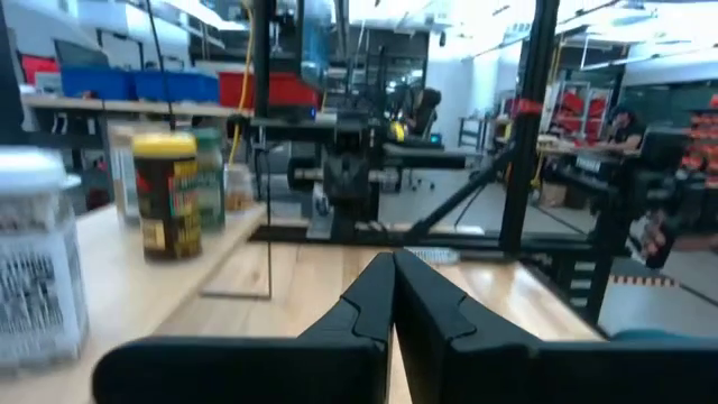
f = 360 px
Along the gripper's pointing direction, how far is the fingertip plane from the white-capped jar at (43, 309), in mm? About 57 millimetres
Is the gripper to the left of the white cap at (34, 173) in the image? No
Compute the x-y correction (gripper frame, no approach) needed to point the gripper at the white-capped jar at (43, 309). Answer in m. Left: 0.172 metres, down: 0.057 metres
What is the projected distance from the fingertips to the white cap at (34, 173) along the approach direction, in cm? About 7.0 centimetres
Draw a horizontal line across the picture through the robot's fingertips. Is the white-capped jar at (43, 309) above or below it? Below
